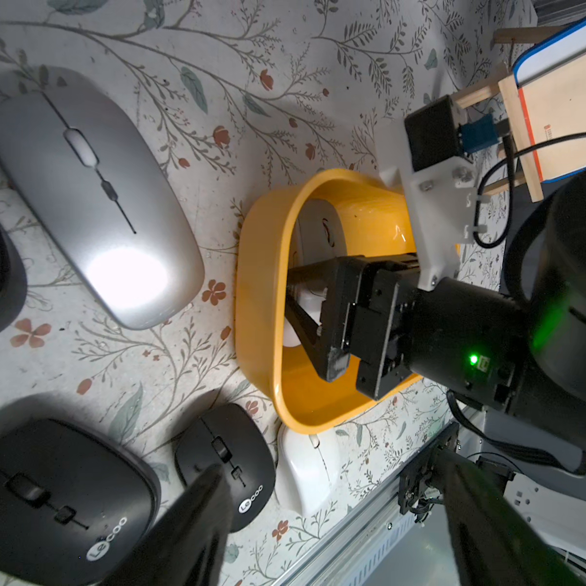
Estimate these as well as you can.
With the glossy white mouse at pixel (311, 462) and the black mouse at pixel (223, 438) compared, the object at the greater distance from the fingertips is the glossy white mouse.
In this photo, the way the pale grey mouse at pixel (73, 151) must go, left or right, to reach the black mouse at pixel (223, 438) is right.
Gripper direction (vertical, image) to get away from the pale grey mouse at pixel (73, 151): down.
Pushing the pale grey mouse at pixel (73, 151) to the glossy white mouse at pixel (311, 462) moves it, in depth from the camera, farther
